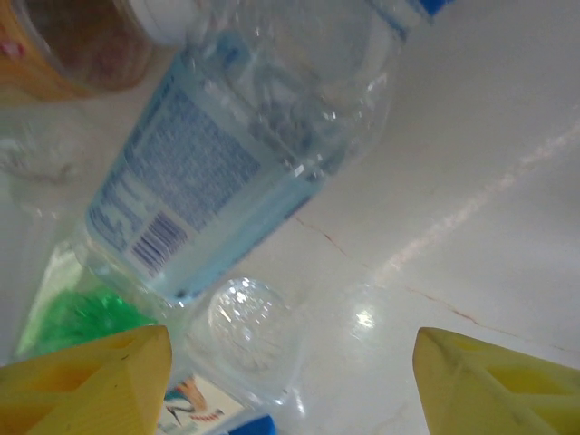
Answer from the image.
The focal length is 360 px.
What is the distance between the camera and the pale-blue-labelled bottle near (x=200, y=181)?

Its depth is about 10.0 cm.

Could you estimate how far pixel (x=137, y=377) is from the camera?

The depth is 7.5 cm.

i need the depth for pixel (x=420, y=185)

14.2 cm, roughly.

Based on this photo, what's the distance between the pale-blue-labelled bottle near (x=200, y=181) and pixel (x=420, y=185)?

The distance is about 8.8 cm.

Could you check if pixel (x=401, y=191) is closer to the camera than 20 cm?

Yes.

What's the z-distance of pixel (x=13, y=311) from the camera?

It's about 18.6 cm away.

